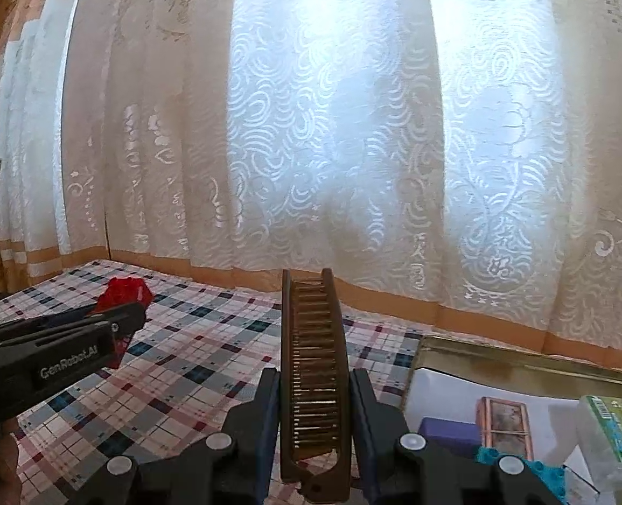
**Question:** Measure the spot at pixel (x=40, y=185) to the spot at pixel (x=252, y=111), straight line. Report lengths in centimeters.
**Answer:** 56.6 centimeters

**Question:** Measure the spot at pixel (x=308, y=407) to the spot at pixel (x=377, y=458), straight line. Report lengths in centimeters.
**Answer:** 3.8 centimeters

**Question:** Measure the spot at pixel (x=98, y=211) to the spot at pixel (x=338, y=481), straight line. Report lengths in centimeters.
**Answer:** 65.1 centimeters

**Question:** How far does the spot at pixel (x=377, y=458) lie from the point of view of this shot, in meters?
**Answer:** 0.067 meters

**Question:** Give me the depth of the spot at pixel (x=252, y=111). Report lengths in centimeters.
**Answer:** 38.0 centimeters

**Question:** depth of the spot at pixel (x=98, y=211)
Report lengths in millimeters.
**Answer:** 553 millimeters

